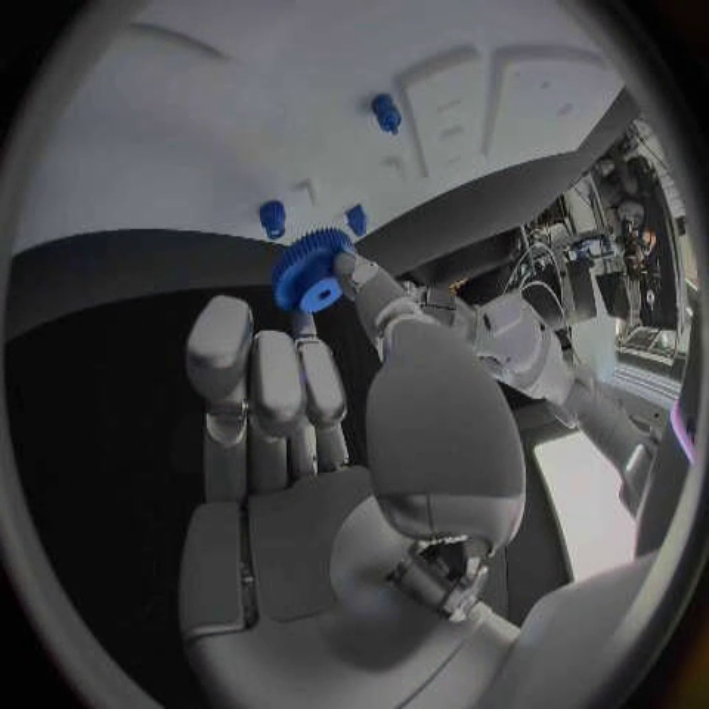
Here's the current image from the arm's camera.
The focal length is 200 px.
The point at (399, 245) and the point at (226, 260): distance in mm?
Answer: 314 mm
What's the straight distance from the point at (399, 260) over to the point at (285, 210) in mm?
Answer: 392 mm
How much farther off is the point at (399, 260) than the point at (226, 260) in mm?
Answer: 289 mm
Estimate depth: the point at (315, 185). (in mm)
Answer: 139 mm
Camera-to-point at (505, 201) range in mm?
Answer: 253 mm
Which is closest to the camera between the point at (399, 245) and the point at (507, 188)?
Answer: the point at (507, 188)
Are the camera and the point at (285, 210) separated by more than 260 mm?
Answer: no
